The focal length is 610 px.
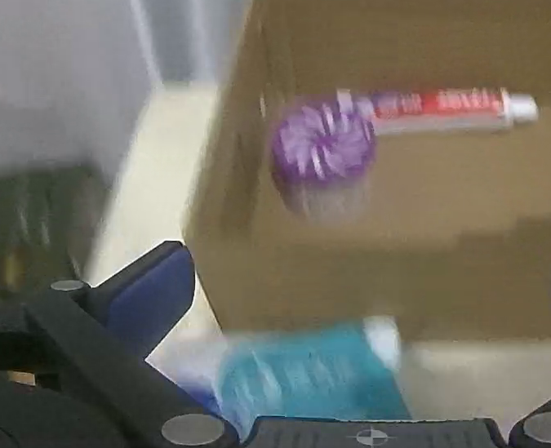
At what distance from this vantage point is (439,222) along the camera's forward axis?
404 mm

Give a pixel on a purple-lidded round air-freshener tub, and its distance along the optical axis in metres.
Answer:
(322, 153), 0.402 metres

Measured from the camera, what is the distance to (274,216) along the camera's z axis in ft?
1.385

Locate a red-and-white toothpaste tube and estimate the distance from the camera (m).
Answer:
(443,109), 0.446 m

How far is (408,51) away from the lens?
44.2 centimetres

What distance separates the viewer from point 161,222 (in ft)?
1.468

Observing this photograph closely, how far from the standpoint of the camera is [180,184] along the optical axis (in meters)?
0.467

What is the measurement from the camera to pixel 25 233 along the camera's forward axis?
0.808 metres

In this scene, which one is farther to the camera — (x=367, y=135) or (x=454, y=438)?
(x=367, y=135)

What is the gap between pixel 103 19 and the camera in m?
0.637

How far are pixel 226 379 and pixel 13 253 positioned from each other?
1.954 ft

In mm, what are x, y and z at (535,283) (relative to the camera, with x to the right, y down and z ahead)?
(138, 35, 304)

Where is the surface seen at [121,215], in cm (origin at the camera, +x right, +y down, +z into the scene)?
(-11.9, -0.4, 45.7)

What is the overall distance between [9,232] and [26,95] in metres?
0.200

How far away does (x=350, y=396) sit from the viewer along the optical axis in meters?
0.297

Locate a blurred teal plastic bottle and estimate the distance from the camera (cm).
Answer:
(308,368), 30.5 cm

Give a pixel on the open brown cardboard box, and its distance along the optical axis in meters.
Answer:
(455,266), 0.298 meters

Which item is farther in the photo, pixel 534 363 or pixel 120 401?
pixel 534 363

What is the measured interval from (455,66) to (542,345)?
0.225 metres

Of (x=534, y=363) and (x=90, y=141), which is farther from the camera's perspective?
(x=90, y=141)

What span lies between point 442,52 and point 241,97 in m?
0.171
